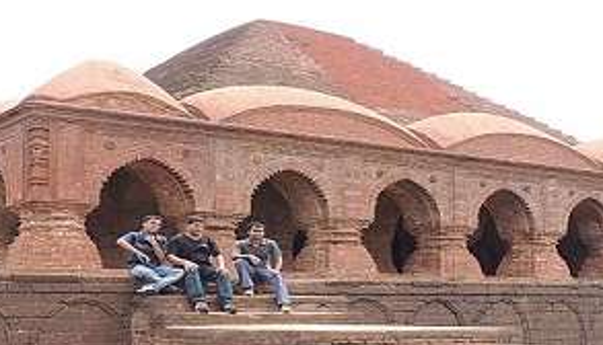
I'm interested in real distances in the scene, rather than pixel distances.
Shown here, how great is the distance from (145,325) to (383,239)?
10115 millimetres

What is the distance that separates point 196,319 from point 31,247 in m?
3.83

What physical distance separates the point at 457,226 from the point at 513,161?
205 centimetres

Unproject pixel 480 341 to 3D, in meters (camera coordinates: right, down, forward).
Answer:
(2.04, 1.93, 10.39)

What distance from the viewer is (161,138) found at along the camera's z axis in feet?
48.0

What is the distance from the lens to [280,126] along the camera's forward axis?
16.4 meters

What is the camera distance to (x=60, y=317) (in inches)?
413

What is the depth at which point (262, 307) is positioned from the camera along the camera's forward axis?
11.6 m

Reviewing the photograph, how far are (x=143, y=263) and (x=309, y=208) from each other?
5850 millimetres

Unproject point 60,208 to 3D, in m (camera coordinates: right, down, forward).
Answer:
(-3.46, 0.52, 13.34)

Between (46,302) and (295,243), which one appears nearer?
(46,302)

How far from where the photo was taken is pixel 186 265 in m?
11.1

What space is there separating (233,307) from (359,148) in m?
6.50

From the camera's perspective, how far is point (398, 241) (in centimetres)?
2158

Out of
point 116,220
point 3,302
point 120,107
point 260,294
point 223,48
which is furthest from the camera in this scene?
point 223,48

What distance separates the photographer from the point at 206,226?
15026 millimetres

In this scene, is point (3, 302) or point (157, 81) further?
point (157, 81)

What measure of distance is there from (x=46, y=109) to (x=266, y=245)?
3923 mm

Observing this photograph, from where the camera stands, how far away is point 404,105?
24363 millimetres

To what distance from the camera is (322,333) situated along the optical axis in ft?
29.1

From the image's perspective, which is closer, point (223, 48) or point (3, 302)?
point (3, 302)

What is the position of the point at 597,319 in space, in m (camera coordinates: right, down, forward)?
(5.17, 2.56, 15.93)

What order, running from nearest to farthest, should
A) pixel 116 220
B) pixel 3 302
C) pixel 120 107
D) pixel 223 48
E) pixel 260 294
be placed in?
pixel 3 302 → pixel 260 294 → pixel 120 107 → pixel 116 220 → pixel 223 48
